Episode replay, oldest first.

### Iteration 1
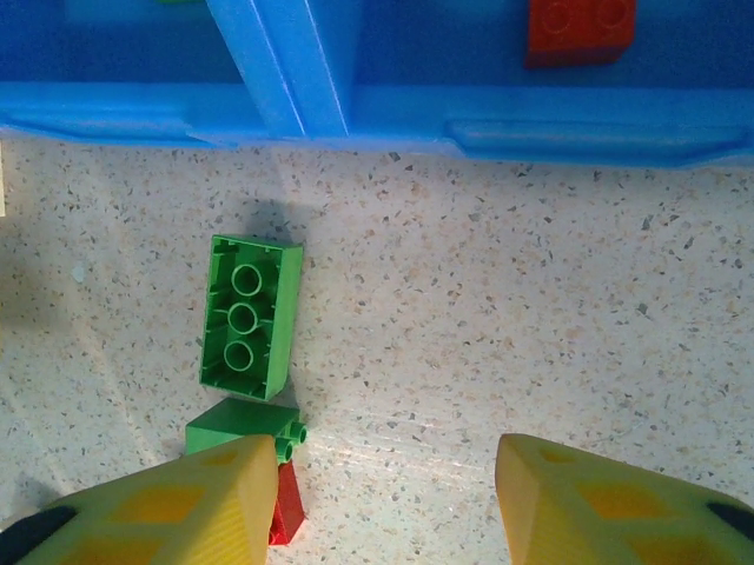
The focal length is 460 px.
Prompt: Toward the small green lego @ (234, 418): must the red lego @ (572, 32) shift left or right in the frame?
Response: left

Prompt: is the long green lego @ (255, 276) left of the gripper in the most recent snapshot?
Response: yes

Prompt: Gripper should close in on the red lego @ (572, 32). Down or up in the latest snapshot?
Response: up


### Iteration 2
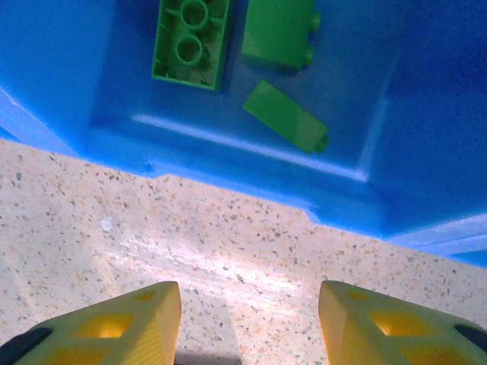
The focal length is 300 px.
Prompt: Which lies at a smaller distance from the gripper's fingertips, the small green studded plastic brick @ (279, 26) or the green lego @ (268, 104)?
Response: the green lego

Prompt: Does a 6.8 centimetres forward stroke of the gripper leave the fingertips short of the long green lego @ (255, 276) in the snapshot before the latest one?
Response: yes

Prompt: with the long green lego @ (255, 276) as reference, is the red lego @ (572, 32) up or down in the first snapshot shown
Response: up

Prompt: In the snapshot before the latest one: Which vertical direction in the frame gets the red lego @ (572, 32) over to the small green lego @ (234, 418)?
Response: down

